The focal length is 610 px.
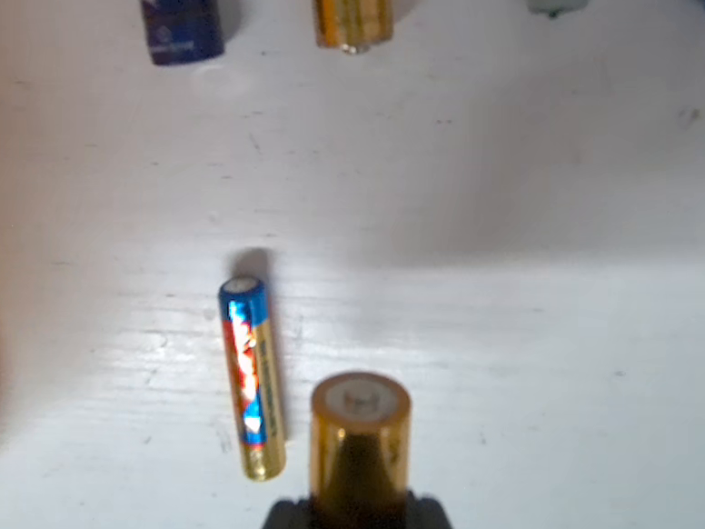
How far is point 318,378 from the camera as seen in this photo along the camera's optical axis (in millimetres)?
140

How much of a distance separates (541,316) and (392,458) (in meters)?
0.06

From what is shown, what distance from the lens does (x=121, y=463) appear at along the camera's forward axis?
15.0cm

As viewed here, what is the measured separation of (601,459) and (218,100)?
0.371ft

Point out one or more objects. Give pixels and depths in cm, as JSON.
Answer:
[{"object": "black-and-gold battery", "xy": [360, 444], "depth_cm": 8.2}, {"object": "small blue-and-gold battery", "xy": [253, 382], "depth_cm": 13.1}]

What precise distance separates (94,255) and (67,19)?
4.5 cm

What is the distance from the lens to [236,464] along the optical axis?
150mm

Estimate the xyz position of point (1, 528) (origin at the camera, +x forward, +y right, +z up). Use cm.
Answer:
(15.9, -8.7, -6.0)

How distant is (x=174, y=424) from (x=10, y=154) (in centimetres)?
6.6

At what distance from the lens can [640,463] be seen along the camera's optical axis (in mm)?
147

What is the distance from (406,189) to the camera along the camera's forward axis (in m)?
0.12

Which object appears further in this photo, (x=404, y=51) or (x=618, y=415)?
(x=618, y=415)

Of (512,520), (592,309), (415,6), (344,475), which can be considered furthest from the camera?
(512,520)

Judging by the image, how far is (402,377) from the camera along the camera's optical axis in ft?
0.46

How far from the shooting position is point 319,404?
3.39 inches

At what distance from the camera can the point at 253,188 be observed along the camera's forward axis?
0.12 meters

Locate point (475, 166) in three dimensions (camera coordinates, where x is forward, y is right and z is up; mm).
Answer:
(120, 24, 19)

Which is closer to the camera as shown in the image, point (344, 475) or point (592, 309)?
point (344, 475)
